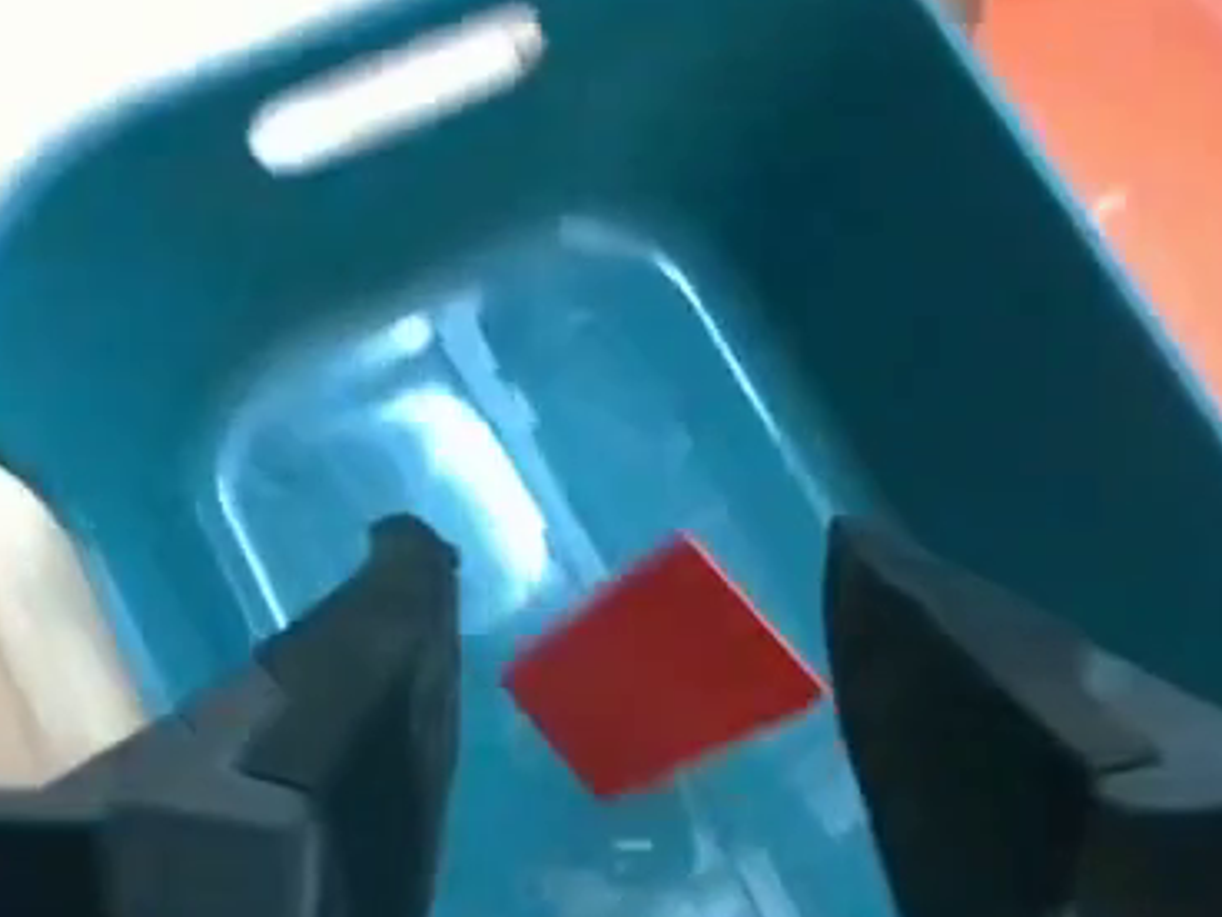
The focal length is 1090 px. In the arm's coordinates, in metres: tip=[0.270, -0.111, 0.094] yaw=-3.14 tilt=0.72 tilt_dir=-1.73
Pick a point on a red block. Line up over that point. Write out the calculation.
Red block: at (665, 669)
Spot straight below the gripper: (535, 660)
Error right in the image ≈ 0.017 m
Error up in the image ≈ -0.003 m
Image right, in the arm's axes = (cos(yaw), sin(yaw)) = (cos(-3.14), sin(-3.14)) = (-1.000, -0.002)
Image up, in the arm's axes = (-sin(yaw), cos(yaw)) = (0.002, -1.000)
Move = error right × image right + error up × image up = 0.017 × (-1.000, -0.002) + (-0.003) × (0.002, -1.000) = (-0.017, 0.003) m
Target = tip + move = (0.270, -0.111) + (-0.017, 0.003) = (0.253, -0.108) m
Length of the move = √((-0.017)² + 0.003²) = 0.017 m
Already lined up (within 0.02 m)? 0.017 < 0.02, so yes
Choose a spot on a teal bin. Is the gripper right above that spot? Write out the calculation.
Teal bin: at (702, 294)
Spot straight below the gripper: (535, 660)
Error right in the image ≈ 0.035 m
Error up in the image ≈ 0.075 m
Image right, in the arm's axes = (cos(yaw), sin(yaw)) = (cos(-3.14), sin(-3.14)) = (-1.000, -0.002)
Image up, in the arm's axes = (-sin(yaw), cos(yaw)) = (0.002, -1.000)
Move = error right × image right + error up × image up = 0.035 × (-1.000, -0.002) + 0.075 × (0.002, -1.000) = (-0.035, -0.075) m
Target = tip + move = (0.270, -0.111) + (-0.035, -0.075) = (0.235, -0.186) m
Length of the move = √((-0.035)² + (-0.075)²) = 0.083 m
Lined up (within 0.02 m)? 0.083 ≥ 0.02, so no
